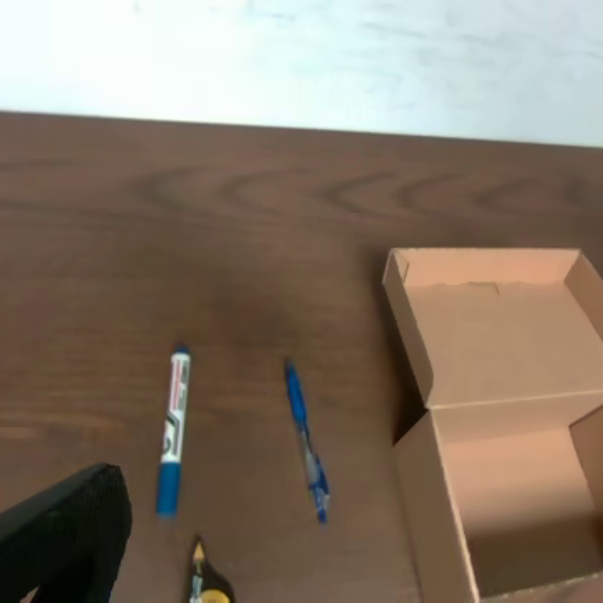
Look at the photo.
What forward advance puts the fingertips level with the blue marker at (x=181, y=359)?
A. 19.4cm B. 11.4cm C. 32.8cm
C
Estimate the left/right move needed to align the gripper with the blue cap at (x=171, y=468).
A. 15.9cm to the left B. 15.9cm to the right
A
From the tips of the fingers, how far is it to the blue pen at (x=315, y=474)?
A. 38.3cm B. 83.3cm
A
In the approach direction, what's the distance between the fingertips and the blue cap at (x=171, y=468)?
A. 12.1cm B. 25.3cm C. 2.8cm D. 5.8cm
B
